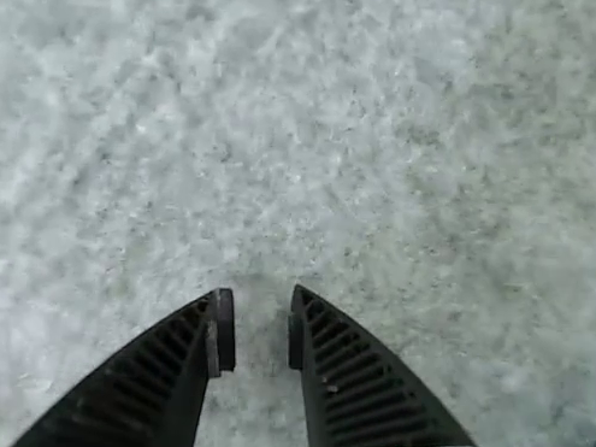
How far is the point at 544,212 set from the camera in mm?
143

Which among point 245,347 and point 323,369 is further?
point 245,347

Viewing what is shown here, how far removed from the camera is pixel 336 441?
8.4cm

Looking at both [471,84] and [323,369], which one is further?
[471,84]

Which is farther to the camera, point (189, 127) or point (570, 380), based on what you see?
point (570, 380)

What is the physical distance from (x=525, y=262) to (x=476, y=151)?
0.107 feet

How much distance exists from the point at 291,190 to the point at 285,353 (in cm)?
4.2

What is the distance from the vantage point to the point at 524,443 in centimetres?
16.0

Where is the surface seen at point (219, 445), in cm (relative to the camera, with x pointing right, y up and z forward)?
(-2.1, -5.9, 14.5)

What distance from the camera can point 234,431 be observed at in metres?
0.14

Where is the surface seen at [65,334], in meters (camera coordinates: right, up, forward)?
(-0.057, -0.027, 0.130)

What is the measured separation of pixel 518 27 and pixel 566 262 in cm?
6.0

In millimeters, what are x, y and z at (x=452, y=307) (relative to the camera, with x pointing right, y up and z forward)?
(39, -22, 146)

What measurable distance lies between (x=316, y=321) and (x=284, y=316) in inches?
0.85

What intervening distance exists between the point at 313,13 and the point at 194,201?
1.98 inches

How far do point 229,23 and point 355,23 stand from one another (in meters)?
0.03

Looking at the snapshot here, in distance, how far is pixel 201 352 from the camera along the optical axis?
4.44 inches

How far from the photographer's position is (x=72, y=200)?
0.403ft

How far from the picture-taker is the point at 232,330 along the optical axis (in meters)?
0.12

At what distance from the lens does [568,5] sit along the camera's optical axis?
0.430 ft

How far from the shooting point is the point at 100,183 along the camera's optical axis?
123 millimetres
